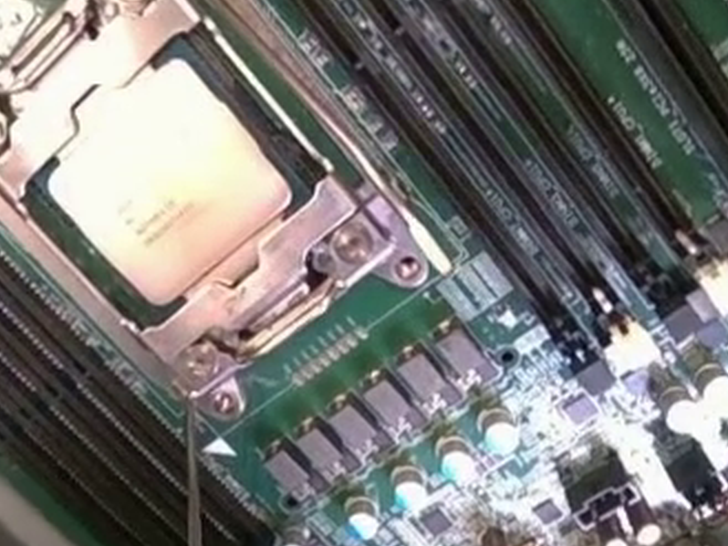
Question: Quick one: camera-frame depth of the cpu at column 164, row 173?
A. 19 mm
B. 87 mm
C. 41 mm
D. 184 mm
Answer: D

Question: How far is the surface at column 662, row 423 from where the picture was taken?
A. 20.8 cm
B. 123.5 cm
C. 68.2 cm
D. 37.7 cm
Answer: A

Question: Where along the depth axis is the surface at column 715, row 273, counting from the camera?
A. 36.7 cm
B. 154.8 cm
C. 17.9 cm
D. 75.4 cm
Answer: C

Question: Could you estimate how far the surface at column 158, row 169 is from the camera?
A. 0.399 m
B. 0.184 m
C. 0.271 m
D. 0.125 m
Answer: B

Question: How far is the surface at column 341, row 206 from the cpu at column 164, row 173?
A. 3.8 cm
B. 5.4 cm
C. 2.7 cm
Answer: A

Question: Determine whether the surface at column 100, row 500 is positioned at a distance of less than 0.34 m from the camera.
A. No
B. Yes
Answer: B

